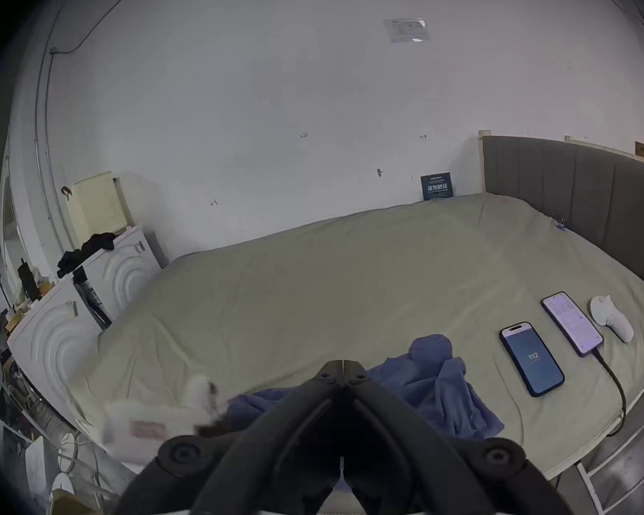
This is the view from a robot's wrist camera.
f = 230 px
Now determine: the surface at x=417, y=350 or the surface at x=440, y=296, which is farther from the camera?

the surface at x=440, y=296

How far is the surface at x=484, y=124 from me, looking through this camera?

~893 millimeters

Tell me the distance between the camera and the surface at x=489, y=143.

~822 millimeters

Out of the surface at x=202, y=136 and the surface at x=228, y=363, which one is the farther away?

the surface at x=202, y=136

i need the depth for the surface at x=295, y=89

~954 millimeters

